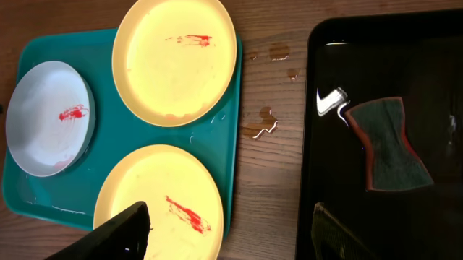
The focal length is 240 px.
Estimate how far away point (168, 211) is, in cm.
30.4
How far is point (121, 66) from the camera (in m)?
0.335
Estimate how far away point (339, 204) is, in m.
0.253
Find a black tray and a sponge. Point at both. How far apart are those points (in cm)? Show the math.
Black tray: at (434, 209), depth ≈ 23.0 cm
Sponge: at (388, 144), depth ≈ 22.2 cm
Difference in the image plane ≈ 8.3 cm
Depth difference = 23.0 - 22.2 = 0.8 cm
Total distance = √(difference in the image plane² + depth difference²) = √(8.3² + 0.8²) = 8.3 cm
